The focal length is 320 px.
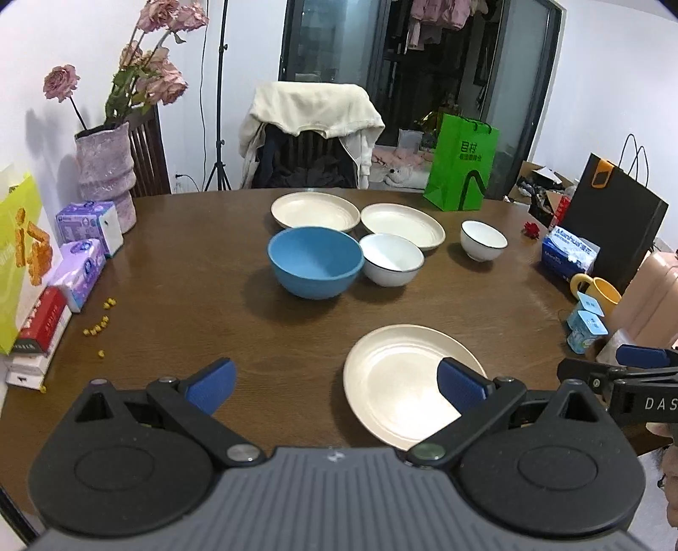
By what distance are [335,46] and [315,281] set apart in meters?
2.045

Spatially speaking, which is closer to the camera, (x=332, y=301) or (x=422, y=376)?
(x=422, y=376)

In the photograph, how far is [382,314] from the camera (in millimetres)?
505

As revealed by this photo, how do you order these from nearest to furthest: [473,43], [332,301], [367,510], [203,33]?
[367,510]
[332,301]
[203,33]
[473,43]

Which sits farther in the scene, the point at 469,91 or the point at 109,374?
the point at 469,91

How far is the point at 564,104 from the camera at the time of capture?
2.017m

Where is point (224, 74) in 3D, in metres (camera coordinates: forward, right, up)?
(1.420, -0.637, 1.178)

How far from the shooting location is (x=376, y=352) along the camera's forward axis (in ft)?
1.385

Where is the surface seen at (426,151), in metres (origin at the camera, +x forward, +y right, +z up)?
(3.767, 1.159, 1.725)

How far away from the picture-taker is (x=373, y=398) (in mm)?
371

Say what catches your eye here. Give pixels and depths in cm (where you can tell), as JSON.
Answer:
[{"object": "brown table", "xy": [190, 304], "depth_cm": 46.3}, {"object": "draped chair", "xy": [309, 140], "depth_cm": 143.5}, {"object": "green bag", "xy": [461, 169], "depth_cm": 80.0}, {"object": "cream plate", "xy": [407, 381], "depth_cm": 39.8}, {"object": "blue bowl", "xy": [315, 267], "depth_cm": 55.3}, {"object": "white bowl", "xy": [392, 265]}]

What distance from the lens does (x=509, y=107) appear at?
218.5cm

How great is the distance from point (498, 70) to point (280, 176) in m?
2.078

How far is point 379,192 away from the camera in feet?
2.967

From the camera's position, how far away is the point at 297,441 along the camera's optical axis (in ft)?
1.065

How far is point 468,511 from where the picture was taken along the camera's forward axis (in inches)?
1.63

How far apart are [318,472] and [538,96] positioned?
10.614 feet

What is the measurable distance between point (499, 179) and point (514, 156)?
0.296 metres
